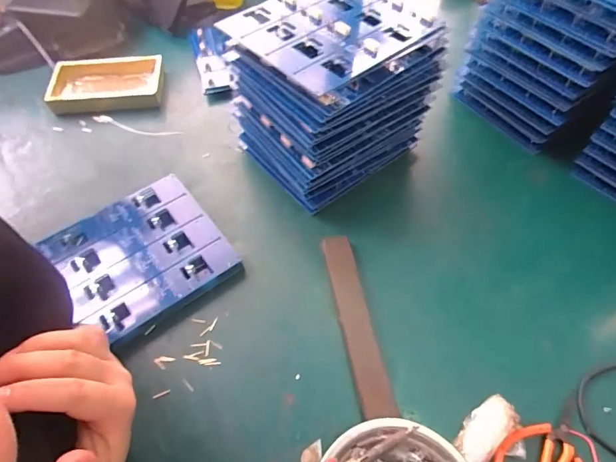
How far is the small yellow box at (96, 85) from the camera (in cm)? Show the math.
Opposite edges: (45, 89), (163, 81)
True size ≈ 18.5 cm
Size in the image = √((163 − 45)² + (89 − 81)²) = 118 px
Focal length ≈ 410 px
Distance from the camera = focal length × true size / size in the image = 410 × 18.5 / 118 = 64.3 cm
